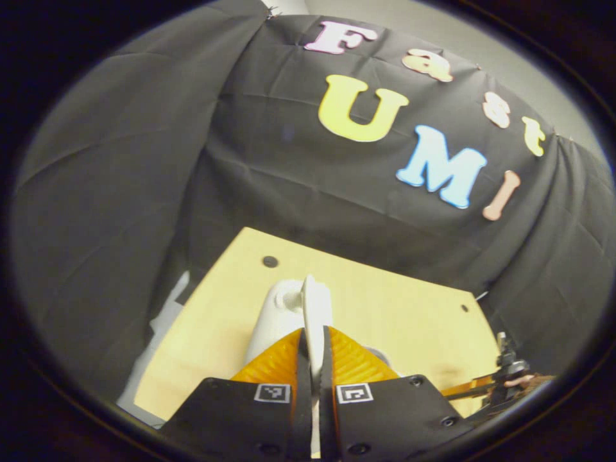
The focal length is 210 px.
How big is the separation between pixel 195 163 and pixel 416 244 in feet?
4.05

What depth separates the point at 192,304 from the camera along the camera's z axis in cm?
44.4

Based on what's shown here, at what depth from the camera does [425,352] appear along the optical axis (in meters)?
0.45

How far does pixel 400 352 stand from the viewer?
443 millimetres

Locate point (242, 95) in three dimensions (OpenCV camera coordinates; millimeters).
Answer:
(-321, -748, 752)

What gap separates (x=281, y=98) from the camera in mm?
748

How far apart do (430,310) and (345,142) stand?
33.56 inches

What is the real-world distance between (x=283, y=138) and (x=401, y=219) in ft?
2.23

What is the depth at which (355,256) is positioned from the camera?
982 millimetres

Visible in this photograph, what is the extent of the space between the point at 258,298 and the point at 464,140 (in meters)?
1.11

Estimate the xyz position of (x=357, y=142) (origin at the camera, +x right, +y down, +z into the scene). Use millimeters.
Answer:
(212, -434, 795)

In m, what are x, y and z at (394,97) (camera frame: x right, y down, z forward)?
(0.378, -0.678, 0.665)

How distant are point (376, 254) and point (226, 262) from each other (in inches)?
27.17

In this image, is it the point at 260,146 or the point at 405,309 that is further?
the point at 260,146

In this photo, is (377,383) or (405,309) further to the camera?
(405,309)

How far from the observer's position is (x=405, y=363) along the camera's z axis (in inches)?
16.10

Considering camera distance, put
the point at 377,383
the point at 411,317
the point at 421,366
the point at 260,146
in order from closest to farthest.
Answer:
1. the point at 377,383
2. the point at 421,366
3. the point at 411,317
4. the point at 260,146

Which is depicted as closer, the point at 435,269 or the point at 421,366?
the point at 421,366

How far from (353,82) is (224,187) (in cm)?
85.3

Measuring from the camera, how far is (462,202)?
0.77m

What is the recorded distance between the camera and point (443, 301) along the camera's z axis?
0.70 meters

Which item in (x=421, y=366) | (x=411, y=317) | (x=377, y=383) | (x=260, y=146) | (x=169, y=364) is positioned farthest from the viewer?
(x=260, y=146)

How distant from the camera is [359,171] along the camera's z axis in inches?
33.08
